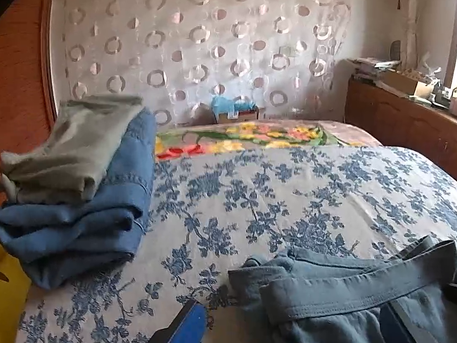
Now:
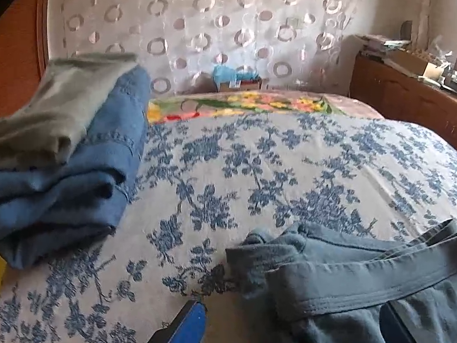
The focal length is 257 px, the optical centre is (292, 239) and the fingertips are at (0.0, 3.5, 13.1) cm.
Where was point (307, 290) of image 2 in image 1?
[291, 299]
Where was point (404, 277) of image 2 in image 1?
[379, 288]
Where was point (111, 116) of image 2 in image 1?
[124, 159]
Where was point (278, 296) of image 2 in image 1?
[268, 305]
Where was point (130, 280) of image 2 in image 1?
[149, 298]
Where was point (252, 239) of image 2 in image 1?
[249, 263]
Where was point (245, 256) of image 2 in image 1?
[243, 276]
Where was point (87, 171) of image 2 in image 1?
[108, 207]
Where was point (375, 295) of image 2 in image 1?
[351, 303]
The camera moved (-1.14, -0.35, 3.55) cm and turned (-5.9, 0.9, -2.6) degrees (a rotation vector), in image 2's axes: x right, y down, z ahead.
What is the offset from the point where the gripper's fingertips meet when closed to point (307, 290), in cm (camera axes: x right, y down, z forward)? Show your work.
In image 1: (291, 299)
Lens distortion: small
With the camera's turn undone = (291, 299) rotated by (5.9, -0.9, 2.6) degrees = (285, 271)
Shift in x = 285 - 307 = -22 px
Pixels from centre = 285 - 292 = -7 px
Depth = (focal length * move right - pixels from centre * move ahead) / shift = (257 * (-1.14) - (-7) * 3.55) / (-22) = (-292.98 - (-24.85)) / (-22) = -268.13 / (-22) = 12.2 cm
Right of the camera = (x - centre x) * depth / focal length = (307 - 292) * 12.2 / 257 = 0.7 cm
Down from the camera = (y - centre y) * depth / focal length = (290 - 239) * 12.2 / 257 = 2.4 cm
From the fingertips = (right, down, depth) - fingertips = (0.7, 2.4, 12.2) - (0.0, 3.5, 13.1) = (0.7, -1.1, -0.9) cm
Is that point where the fingertips would close? maybe
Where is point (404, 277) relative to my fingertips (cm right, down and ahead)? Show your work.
In image 1: (379, 288)
Lens distortion: too large to triangulate
Depth ≈ 15.6 cm
Right of the camera ≈ 7.4 cm
Down from the camera ≈ 2.5 cm
From the fingertips = (right, down, depth) - fingertips = (7.4, 2.5, 15.6) - (0.0, 3.5, 13.1) = (7.4, -1.0, 2.5) cm
Is that point where the fingertips would close? no
